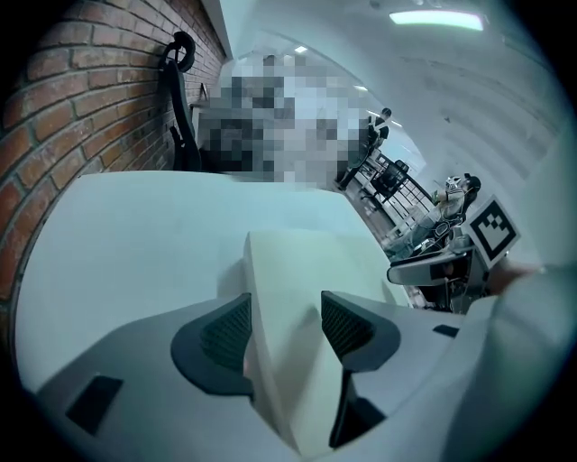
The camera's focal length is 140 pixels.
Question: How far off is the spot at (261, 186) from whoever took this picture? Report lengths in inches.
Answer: 12.1 inches

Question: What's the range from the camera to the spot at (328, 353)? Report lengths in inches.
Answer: 3.5 inches

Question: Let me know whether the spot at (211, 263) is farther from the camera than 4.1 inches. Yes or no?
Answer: yes

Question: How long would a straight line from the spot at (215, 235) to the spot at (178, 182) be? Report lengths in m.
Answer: 0.148 metres

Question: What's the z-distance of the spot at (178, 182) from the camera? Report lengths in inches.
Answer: 8.6 inches

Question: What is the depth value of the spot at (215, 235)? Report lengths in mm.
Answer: 191 millimetres

